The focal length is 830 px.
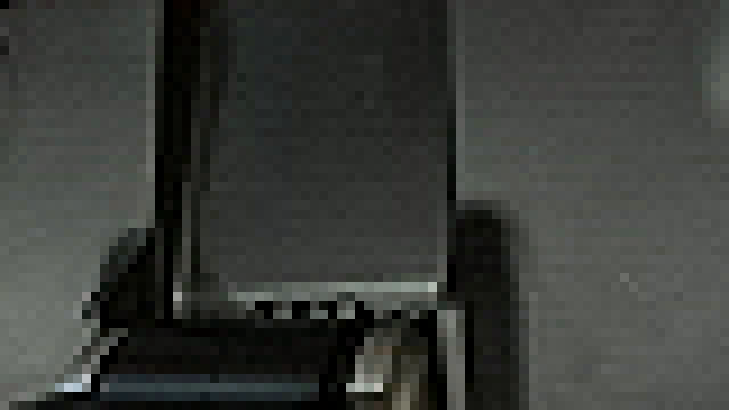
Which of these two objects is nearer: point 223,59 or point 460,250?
point 460,250

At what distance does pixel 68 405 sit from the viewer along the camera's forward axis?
0.358 m

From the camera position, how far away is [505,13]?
437 millimetres

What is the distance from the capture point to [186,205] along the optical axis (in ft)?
1.742

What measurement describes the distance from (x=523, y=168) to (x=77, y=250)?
0.289 m

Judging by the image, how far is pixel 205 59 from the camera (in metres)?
0.549

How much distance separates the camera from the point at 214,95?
1.772ft

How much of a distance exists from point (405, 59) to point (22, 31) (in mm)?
264

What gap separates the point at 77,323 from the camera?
0.522 metres

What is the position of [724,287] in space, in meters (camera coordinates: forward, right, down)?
(0.385, 0.171, 0.039)

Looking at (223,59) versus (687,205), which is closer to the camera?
(687,205)

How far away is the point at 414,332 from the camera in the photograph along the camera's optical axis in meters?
0.372

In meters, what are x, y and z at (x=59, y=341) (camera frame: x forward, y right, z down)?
(0.526, -0.190, 0.085)

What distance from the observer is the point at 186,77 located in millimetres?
543

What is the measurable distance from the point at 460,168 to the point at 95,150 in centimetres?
24.4

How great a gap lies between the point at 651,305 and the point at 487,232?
0.087 metres

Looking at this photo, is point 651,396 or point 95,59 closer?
point 651,396

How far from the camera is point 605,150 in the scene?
40.9cm

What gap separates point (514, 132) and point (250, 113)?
0.183m

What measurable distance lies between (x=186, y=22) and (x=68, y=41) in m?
0.078

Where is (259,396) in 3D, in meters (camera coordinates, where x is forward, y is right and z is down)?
(0.354, -0.044, 0.081)
